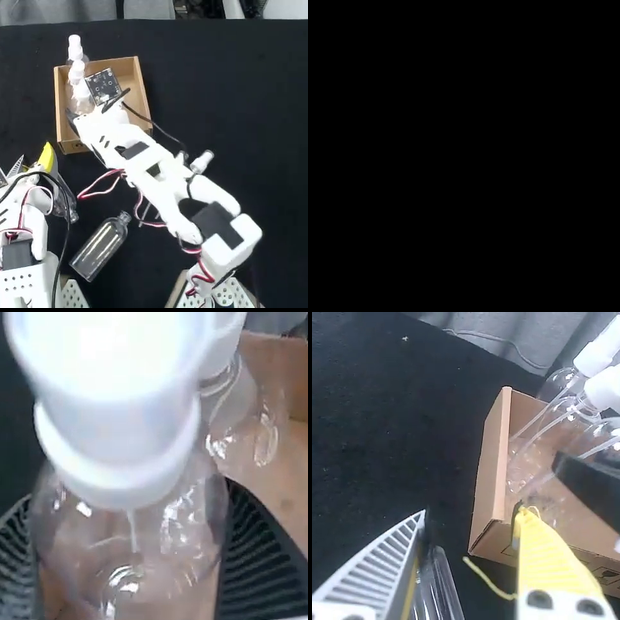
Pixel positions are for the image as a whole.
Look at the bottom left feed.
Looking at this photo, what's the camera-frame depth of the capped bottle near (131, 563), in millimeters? 103 mm
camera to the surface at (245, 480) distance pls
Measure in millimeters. 229 mm
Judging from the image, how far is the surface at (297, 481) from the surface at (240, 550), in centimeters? 13.2 cm
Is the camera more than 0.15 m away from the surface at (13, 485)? yes
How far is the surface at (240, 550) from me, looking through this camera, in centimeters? 10.6 cm
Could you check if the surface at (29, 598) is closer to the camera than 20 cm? yes
